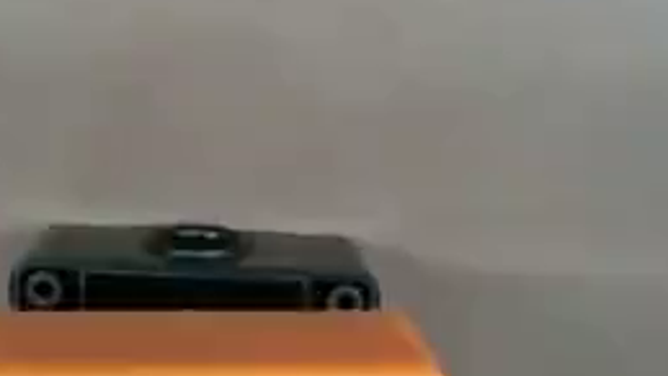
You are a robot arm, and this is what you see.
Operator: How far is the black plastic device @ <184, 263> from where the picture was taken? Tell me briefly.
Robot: The black plastic device @ <184, 263> sits about 0.192 m away.
